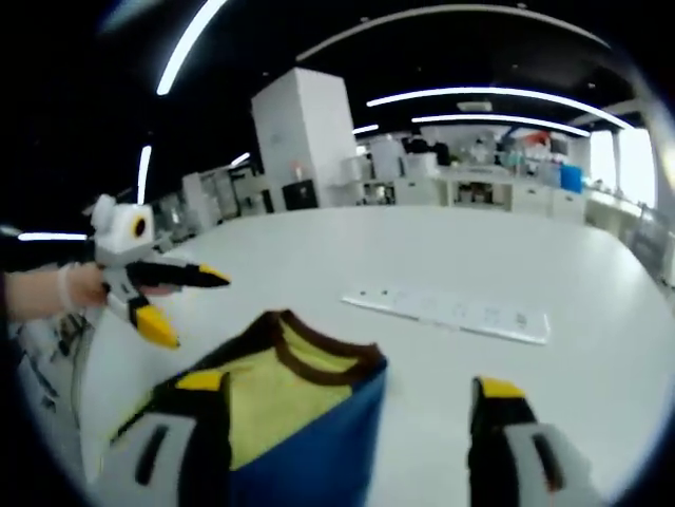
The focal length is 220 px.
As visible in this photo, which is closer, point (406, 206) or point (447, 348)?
point (447, 348)

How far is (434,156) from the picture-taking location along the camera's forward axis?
2.009m

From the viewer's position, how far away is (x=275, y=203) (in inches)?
119.36

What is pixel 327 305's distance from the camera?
32.7 centimetres

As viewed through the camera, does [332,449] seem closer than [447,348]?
Yes

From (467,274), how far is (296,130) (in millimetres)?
2767

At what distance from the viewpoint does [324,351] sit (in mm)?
234

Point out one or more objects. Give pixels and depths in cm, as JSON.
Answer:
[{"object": "garment", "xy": [280, 396], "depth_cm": 18.8}]

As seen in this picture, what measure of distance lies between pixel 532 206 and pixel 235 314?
7.186ft

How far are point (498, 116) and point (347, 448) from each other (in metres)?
6.939

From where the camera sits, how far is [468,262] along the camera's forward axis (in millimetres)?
363

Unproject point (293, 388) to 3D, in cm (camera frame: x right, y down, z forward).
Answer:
(-5.3, 11.4, 19.6)

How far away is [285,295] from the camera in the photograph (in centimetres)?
37.8

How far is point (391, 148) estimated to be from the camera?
1.955 m

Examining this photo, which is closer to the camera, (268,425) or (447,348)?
(268,425)

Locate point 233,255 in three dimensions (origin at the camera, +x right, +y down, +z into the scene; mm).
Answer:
(-388, -65, 684)

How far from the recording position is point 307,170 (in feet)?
8.192

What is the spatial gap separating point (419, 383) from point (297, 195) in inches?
101.33
